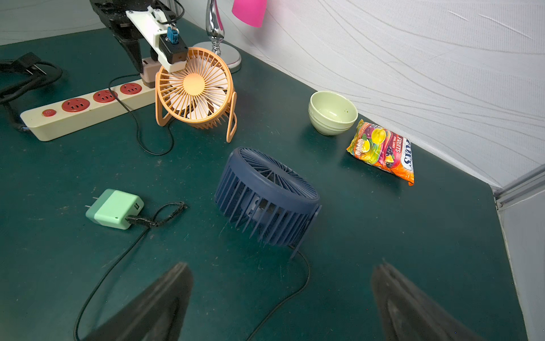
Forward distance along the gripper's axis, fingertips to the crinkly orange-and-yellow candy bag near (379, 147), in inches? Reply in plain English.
Measured along the approach axis, the fingertips are short of the crinkly orange-and-yellow candy bag near (379, 147) by 13.5in.
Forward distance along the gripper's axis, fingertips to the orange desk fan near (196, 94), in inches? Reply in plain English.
Measured along the approach axis, the fingertips are short of the orange desk fan near (196, 94) by 12.2in.
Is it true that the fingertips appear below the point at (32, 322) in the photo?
No.
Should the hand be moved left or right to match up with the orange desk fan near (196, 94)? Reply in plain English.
Horizontally, the orange desk fan near (196, 94) is offset from the gripper to the left.
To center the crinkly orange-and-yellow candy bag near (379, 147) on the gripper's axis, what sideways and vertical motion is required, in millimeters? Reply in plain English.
In the gripper frame, pointing the fingers straight at the crinkly orange-and-yellow candy bag near (379, 147) calls for a shift of 221mm right and 67mm down.
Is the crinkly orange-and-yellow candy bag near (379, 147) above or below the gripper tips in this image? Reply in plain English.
The crinkly orange-and-yellow candy bag near (379, 147) appears above the gripper tips in the image.
